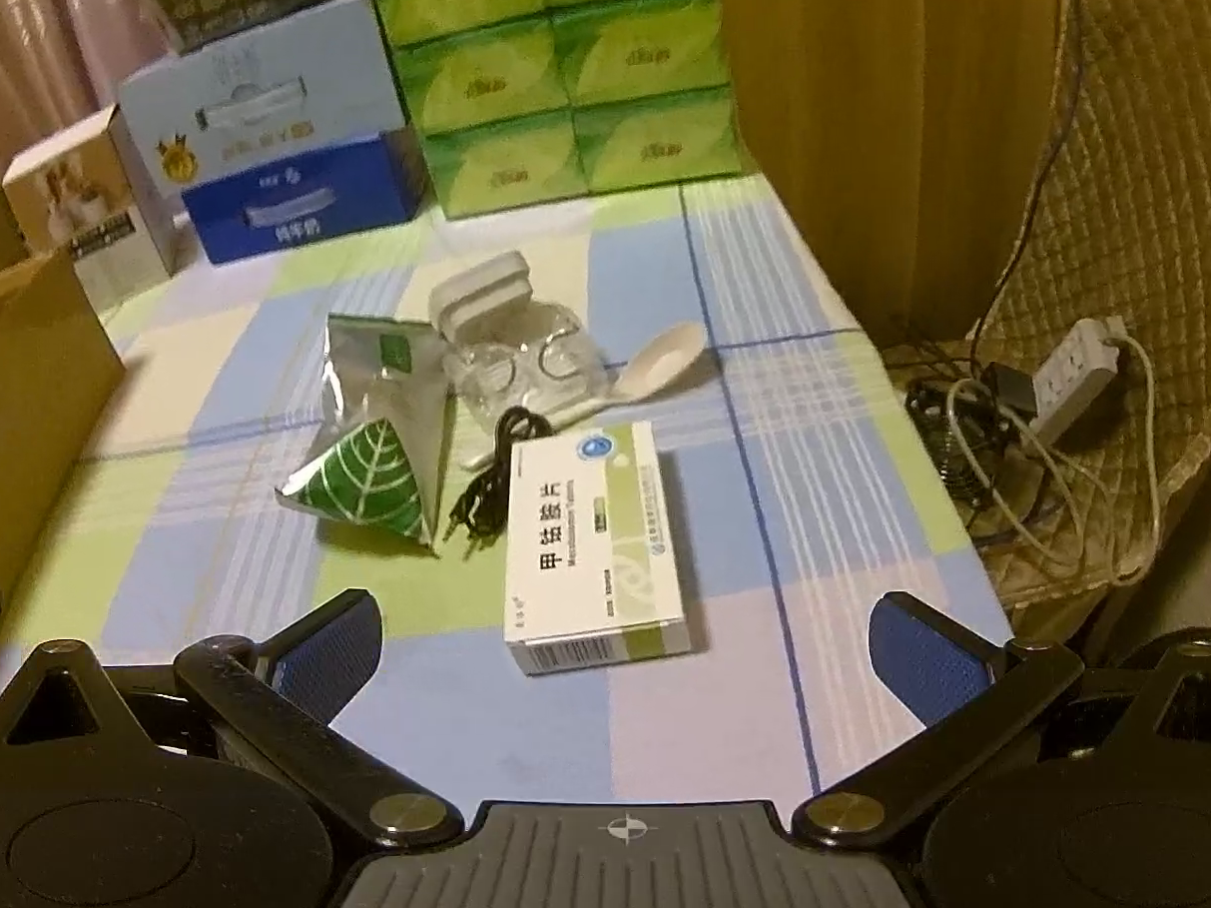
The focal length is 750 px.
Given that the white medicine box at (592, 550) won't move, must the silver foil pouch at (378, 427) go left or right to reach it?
right

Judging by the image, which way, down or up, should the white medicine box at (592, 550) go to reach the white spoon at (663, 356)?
up

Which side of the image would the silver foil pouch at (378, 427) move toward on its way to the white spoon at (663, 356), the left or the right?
right

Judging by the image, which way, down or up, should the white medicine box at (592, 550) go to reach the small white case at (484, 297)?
up

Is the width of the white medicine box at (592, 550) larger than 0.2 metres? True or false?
False

